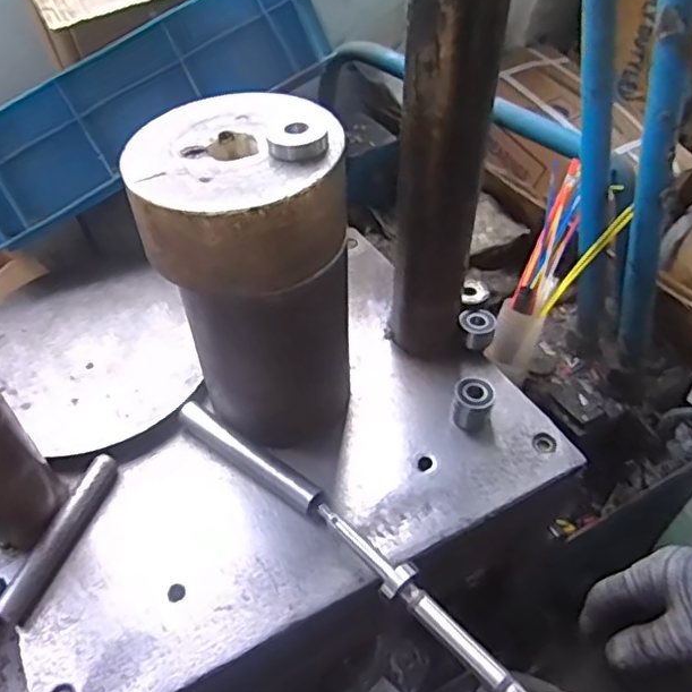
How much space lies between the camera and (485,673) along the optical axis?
41.1 cm

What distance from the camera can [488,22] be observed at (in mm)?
409

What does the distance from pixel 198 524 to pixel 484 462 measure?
0.800ft

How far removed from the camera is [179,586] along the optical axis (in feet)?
1.54

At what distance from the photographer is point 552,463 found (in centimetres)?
54.1

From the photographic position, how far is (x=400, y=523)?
20.02 inches

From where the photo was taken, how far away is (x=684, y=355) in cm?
76.7

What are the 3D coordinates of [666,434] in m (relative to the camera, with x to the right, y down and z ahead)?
(0.321, 0.090, 0.674)

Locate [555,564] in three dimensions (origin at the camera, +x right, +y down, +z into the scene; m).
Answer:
(0.254, 0.269, 0.803)

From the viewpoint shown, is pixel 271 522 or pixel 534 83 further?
pixel 534 83

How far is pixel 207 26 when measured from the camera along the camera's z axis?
0.64 m

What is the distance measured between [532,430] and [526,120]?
1.079 feet

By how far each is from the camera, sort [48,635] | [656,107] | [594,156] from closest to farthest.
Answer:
[48,635]
[656,107]
[594,156]

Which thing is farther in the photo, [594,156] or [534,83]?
[534,83]

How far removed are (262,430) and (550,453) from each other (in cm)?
24.4

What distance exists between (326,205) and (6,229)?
418 mm

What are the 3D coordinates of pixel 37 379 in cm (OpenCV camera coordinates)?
(-30.2, 3.3, 59.0)

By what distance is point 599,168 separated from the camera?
60.2 centimetres

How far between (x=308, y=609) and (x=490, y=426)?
224mm

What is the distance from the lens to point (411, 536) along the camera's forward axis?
50.1 centimetres

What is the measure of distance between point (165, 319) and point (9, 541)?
0.25m

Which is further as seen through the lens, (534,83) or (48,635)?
(534,83)

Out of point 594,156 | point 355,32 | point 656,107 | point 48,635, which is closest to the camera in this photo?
point 48,635
